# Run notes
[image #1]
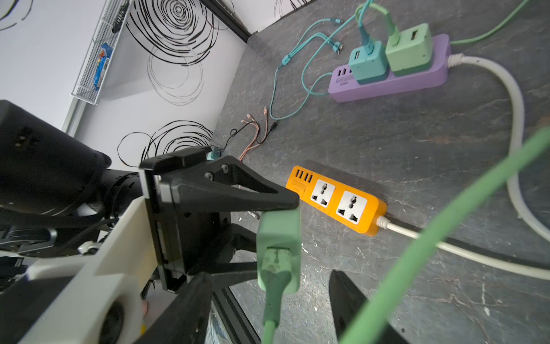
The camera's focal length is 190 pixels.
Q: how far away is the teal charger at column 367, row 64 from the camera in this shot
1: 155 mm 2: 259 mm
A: 2
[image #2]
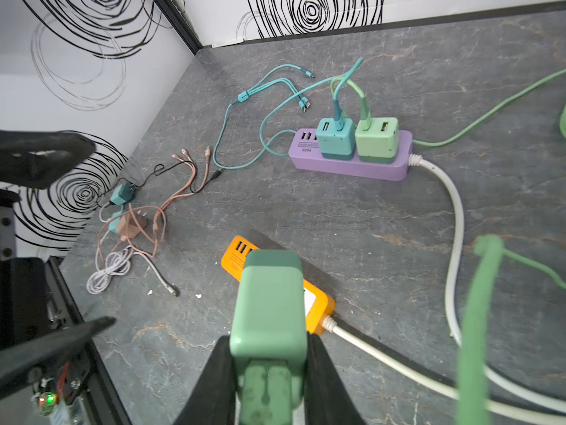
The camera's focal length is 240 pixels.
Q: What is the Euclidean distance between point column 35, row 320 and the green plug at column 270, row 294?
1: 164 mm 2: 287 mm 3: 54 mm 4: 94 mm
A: 1
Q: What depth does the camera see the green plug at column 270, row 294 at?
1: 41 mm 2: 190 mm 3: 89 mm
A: 3
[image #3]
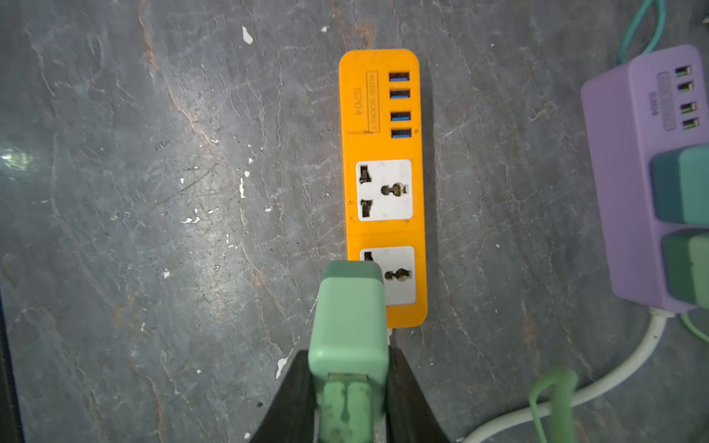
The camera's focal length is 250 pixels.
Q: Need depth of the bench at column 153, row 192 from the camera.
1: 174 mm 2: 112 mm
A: 1
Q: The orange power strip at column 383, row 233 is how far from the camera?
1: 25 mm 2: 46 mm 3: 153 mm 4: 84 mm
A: 3
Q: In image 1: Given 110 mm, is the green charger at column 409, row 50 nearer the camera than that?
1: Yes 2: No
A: 2
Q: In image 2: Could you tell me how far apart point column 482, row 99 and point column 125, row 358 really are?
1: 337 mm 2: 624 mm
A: 2
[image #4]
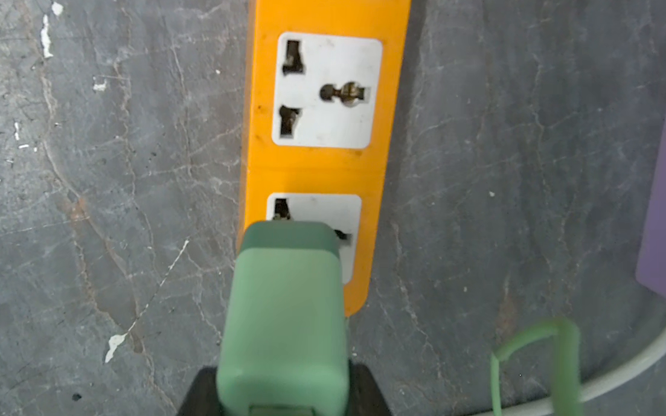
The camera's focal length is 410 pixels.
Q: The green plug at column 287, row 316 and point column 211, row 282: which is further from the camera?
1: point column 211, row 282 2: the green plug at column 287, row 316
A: 1
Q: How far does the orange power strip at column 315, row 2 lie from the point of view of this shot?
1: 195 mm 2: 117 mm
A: 2
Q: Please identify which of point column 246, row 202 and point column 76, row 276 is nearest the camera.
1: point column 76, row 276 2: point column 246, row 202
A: 2
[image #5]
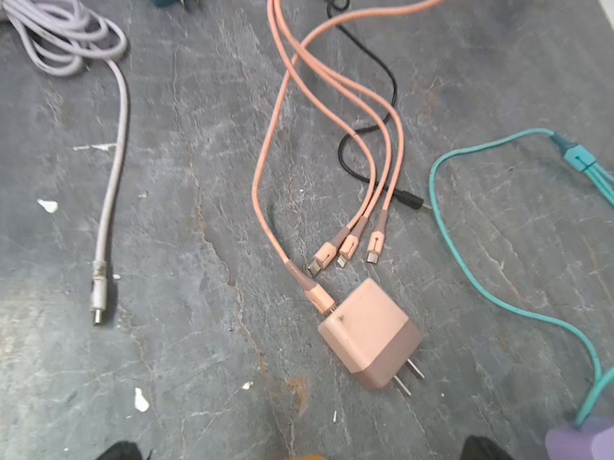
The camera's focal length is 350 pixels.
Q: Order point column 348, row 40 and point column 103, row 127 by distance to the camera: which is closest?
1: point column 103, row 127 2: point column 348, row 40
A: 1
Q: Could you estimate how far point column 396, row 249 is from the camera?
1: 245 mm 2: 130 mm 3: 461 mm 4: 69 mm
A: 1
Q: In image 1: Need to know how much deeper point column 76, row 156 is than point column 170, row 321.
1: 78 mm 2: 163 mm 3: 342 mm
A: 1
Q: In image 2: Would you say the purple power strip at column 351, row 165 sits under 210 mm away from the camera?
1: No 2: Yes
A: 1
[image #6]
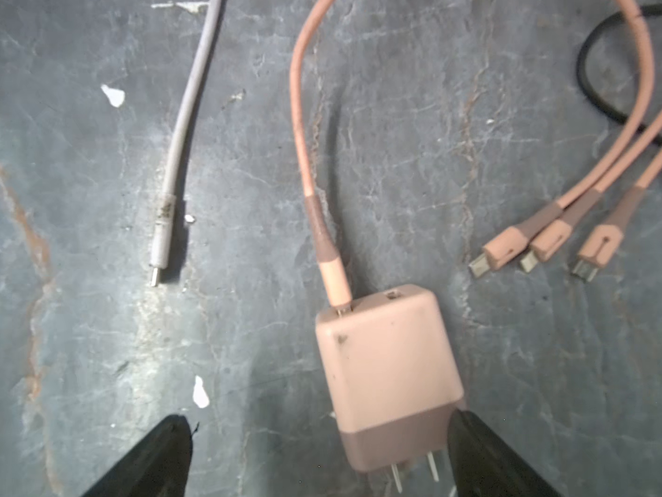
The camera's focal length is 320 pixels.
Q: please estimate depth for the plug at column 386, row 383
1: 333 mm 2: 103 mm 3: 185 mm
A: 2
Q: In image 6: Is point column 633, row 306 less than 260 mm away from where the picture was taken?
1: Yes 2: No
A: 1
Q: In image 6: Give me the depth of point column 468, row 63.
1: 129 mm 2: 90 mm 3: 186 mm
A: 1
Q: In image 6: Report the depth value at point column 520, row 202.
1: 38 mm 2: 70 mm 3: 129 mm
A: 3
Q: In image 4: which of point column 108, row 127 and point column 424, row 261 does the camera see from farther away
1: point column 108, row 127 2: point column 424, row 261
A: 2
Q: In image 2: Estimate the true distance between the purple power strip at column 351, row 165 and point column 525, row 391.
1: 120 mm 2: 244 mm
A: 2
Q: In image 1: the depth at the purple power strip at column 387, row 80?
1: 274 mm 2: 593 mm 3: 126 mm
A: 1
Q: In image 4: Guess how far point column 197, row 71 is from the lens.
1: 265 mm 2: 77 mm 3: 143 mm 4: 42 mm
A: 3
